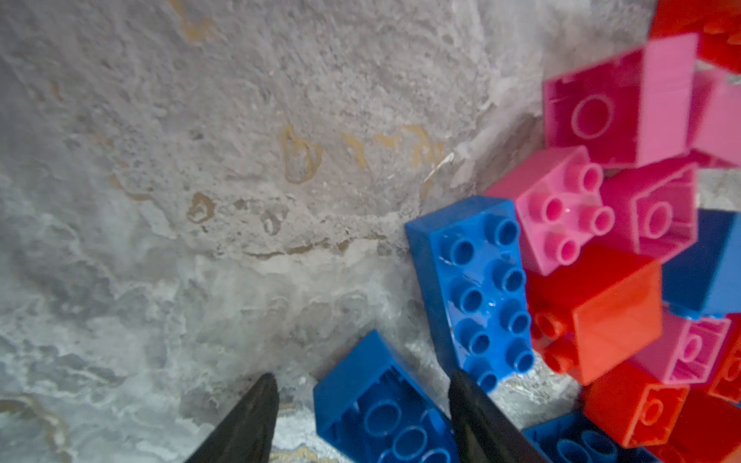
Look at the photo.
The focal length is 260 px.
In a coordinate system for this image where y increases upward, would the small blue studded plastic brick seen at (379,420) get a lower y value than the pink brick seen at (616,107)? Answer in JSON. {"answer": "yes"}
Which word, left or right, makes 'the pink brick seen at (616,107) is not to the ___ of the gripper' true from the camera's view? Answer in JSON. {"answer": "left"}
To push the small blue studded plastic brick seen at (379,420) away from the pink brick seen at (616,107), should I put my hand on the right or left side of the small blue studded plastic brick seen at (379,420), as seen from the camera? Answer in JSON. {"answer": "right"}
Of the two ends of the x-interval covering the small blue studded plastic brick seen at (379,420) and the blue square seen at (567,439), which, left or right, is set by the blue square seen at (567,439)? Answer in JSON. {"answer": "right"}
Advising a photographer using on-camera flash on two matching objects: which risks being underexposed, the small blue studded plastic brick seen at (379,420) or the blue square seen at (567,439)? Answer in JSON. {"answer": "the blue square"}
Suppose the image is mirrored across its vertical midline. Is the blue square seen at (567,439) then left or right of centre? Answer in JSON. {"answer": "left"}
